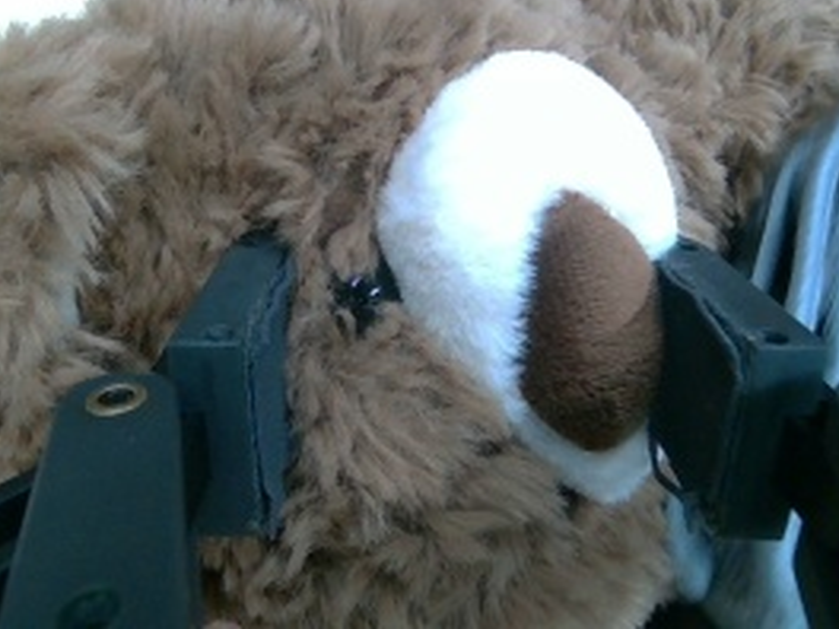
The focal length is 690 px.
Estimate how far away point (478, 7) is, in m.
0.122
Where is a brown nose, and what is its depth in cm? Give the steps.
Location: (592, 316)
Opposite edges: (583, 446), (603, 211)
Span in pixels = √((603 − 583)² + (446 − 211)²) = 236 px
True span ≈ 3.5 cm
Distance = focal length × true span ÷ span in pixels = 690 × 3.5 ÷ 236 = 10.2 cm
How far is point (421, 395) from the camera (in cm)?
11.0
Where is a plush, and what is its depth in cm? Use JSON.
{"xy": [475, 74], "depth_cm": 11.4}
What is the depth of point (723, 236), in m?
0.168
